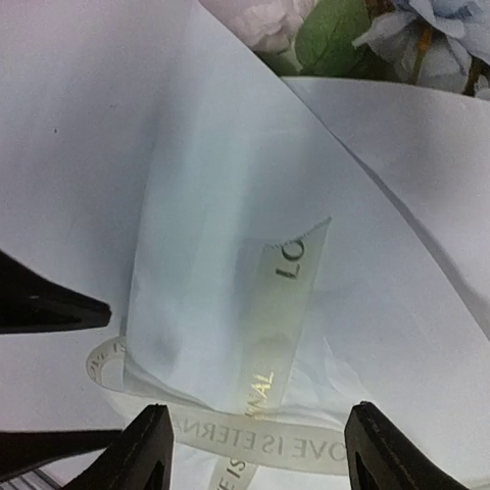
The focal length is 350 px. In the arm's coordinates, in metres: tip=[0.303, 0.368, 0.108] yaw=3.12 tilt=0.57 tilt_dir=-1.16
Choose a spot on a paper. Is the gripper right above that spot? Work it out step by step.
Paper: pixel (248, 168)
Where the gripper would land: (297, 365)
Error right in the picture ≈ -0.017 m
Error up in the picture ≈ 0.085 m
Picture right, in the arm's axes = (cos(yaw), sin(yaw)) = (cos(3.12), sin(3.12)) = (-1.000, 0.022)
Picture up, in the arm's axes = (-sin(yaw), cos(yaw)) = (-0.022, -1.000)
Move = error right * picture right + error up * picture up = -0.017 * (-1.000, 0.022) + 0.085 * (-0.022, -1.000) = (0.015, -0.085) m
Target = tip + move = (0.303, 0.368) + (0.015, -0.085) = (0.318, 0.283) m
Distance to move = sqrt(0.015^2 + (-0.085)^2) = 0.086 m
Lined up (within 0.02 m)? 0.086 >= 0.02, so no
